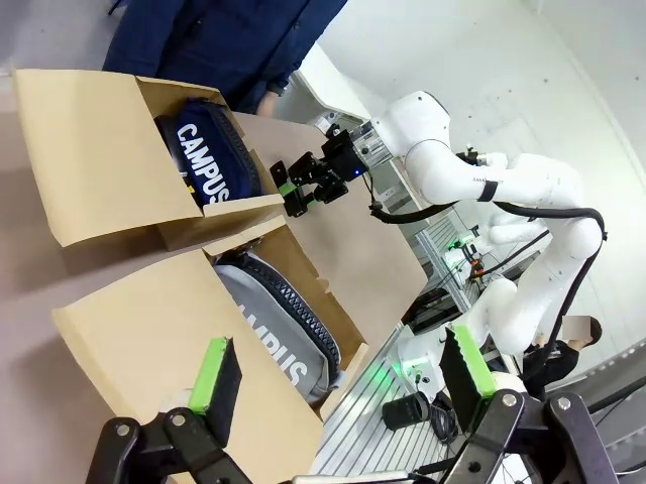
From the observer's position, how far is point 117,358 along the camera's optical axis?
9.08 inches

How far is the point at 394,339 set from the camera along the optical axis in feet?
3.500

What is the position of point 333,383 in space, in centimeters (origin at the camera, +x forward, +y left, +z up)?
(42.1, -1.3, -16.4)

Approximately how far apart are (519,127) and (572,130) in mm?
542

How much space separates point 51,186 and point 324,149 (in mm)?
519

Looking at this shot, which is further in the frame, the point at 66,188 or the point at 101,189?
the point at 101,189

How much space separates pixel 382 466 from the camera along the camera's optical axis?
748mm

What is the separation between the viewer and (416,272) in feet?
3.620

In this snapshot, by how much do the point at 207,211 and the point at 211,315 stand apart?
0.444 feet

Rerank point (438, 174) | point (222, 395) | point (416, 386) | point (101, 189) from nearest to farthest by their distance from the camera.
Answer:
1. point (222, 395)
2. point (101, 189)
3. point (438, 174)
4. point (416, 386)

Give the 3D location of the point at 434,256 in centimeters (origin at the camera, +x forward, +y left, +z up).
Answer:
(193.8, -61.0, -5.1)

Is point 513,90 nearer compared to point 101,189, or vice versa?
point 101,189

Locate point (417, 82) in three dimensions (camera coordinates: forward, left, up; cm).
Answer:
(332.3, -94.5, 165.0)

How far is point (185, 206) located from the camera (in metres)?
0.399

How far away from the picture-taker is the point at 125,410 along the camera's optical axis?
8.19 inches

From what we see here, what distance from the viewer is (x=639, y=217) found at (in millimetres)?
2548

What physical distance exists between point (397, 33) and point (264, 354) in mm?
2948

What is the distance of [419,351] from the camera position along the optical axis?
1.008 metres

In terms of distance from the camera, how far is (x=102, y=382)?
8.16 inches

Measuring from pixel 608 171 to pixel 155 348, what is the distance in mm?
3752

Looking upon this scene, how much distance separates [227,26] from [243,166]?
0.340m

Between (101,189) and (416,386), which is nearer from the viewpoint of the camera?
(101,189)

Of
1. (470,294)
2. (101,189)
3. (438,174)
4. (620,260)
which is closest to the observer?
(101,189)
